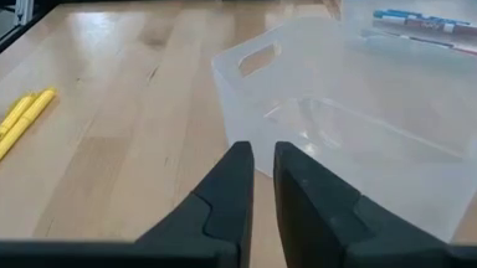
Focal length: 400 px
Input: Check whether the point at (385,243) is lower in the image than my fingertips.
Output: Yes
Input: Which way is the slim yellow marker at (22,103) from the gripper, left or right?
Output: Left
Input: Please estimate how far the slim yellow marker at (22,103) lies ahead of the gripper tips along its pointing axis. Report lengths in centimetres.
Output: 28.4 centimetres
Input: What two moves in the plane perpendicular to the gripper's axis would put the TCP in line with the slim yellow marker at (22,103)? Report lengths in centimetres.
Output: Left: 21.6 centimetres and down: 8.9 centimetres
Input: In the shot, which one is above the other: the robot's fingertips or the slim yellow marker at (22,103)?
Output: The slim yellow marker at (22,103)
